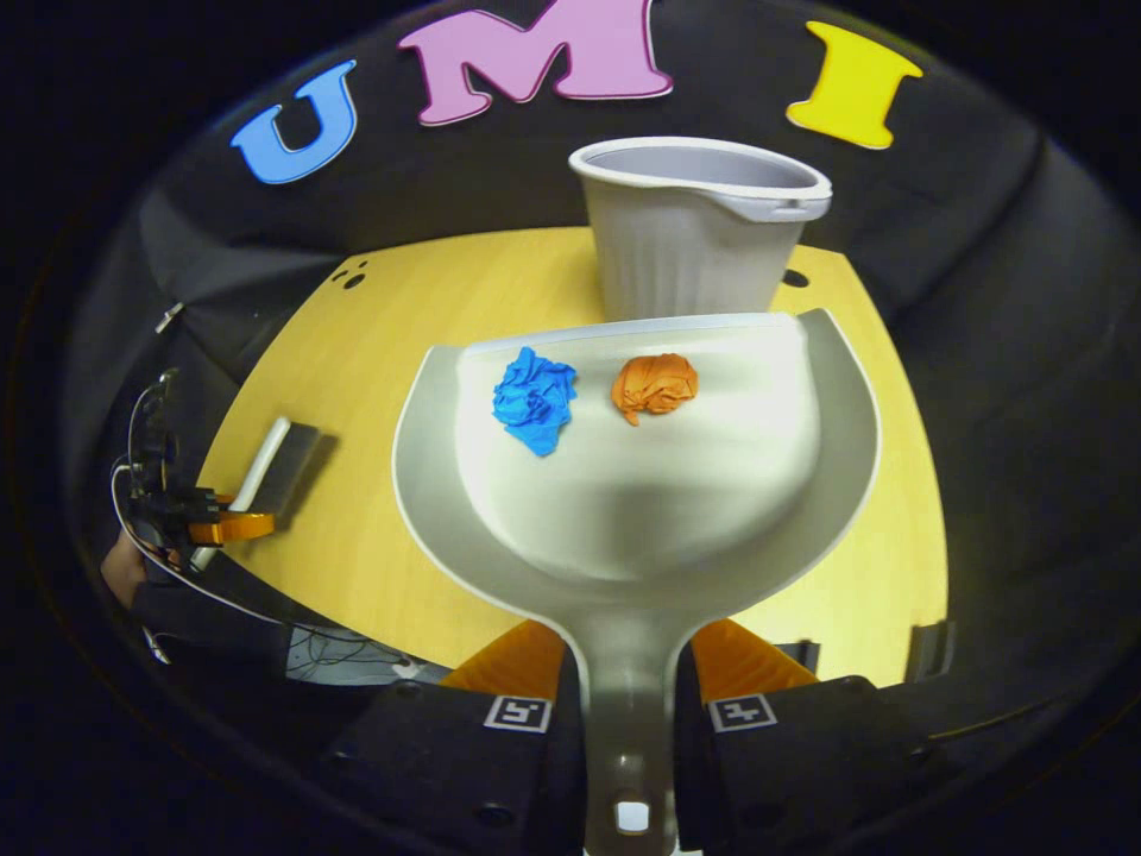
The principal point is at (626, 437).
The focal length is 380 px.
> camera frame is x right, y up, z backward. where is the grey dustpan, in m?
(0.005, -0.034, -0.149)
